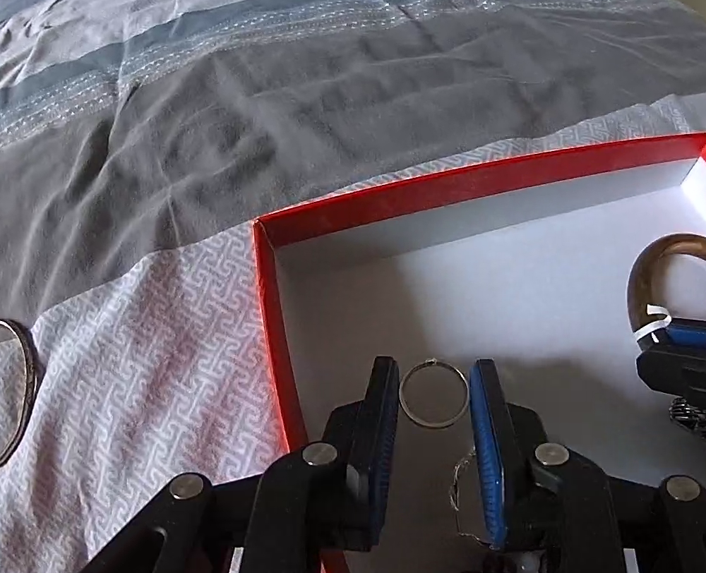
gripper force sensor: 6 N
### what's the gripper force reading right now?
6 N

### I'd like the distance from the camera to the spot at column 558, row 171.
roughly 144 mm

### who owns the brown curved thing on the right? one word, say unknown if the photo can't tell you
Unknown

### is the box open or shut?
open, no lid on

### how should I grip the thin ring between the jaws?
gently, with low force so it doesn't bend

